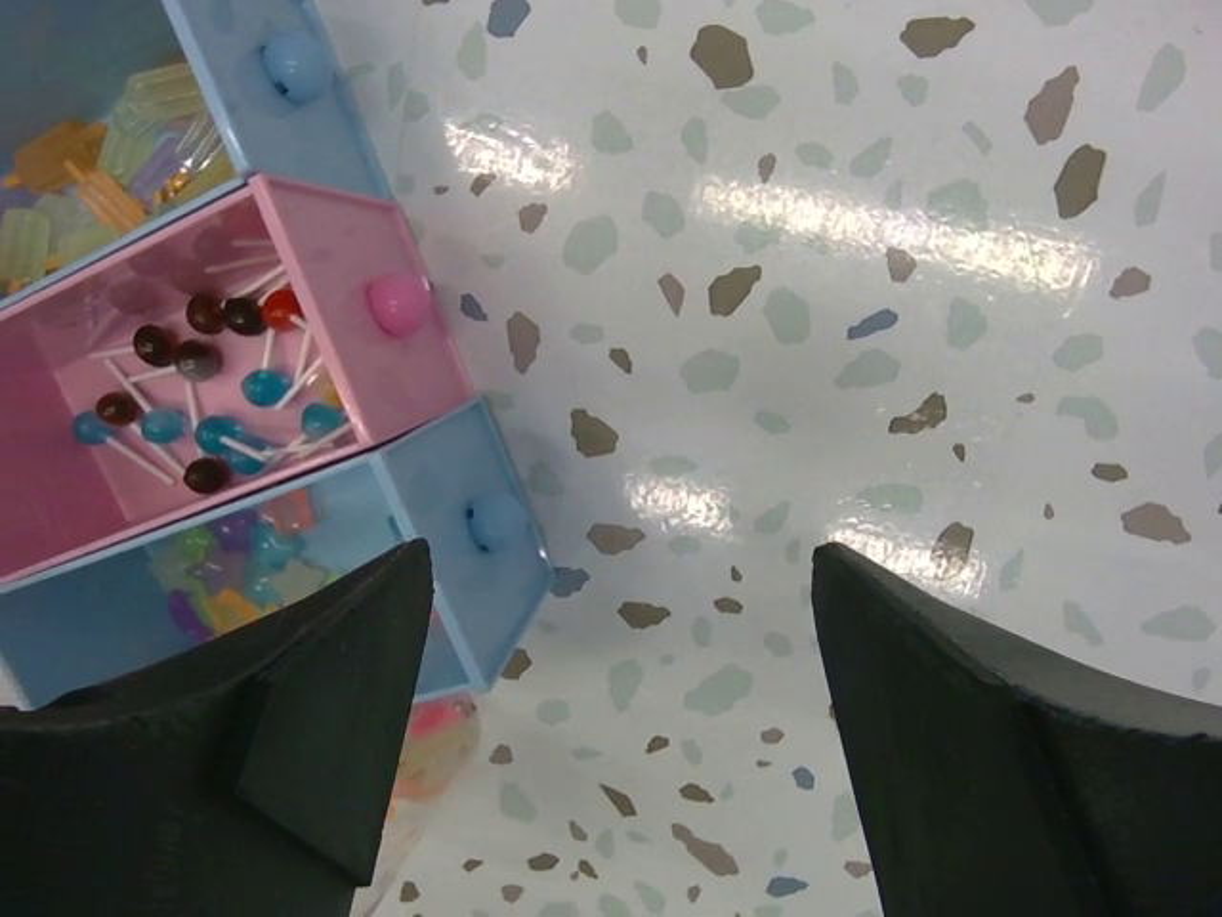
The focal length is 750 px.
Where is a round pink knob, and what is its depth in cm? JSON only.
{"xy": [401, 300], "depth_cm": 22.7}
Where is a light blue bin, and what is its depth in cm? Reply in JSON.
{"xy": [86, 621], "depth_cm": 26.7}
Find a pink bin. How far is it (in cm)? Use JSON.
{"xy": [73, 497], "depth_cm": 28.7}
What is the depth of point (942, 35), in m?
0.22
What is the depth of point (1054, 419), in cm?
23.6
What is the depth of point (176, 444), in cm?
29.3
